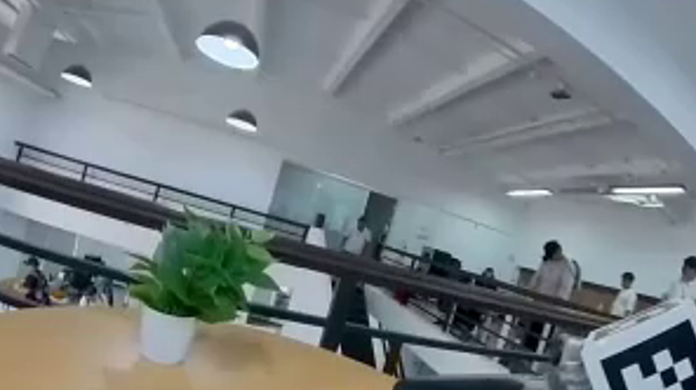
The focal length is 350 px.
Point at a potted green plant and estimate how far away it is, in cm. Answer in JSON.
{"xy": [193, 290], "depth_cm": 57.3}
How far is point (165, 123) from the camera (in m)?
6.073
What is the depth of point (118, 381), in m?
0.464
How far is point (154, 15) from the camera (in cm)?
457.6
